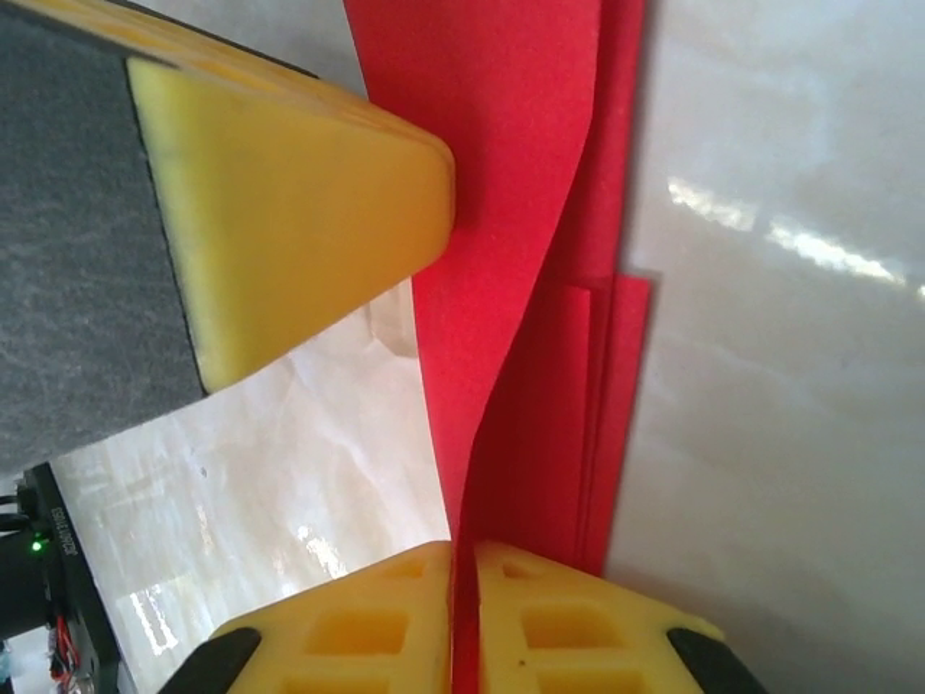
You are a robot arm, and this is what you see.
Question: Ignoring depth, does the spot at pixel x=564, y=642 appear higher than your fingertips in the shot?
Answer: No.

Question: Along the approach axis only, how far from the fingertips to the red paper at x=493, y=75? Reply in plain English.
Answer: In the gripper's forward direction, the gap from the tips to the red paper at x=493, y=75 measures 1.9 cm.

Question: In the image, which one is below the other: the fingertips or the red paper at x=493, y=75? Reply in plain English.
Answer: The fingertips appear below the red paper at x=493, y=75 in the image.

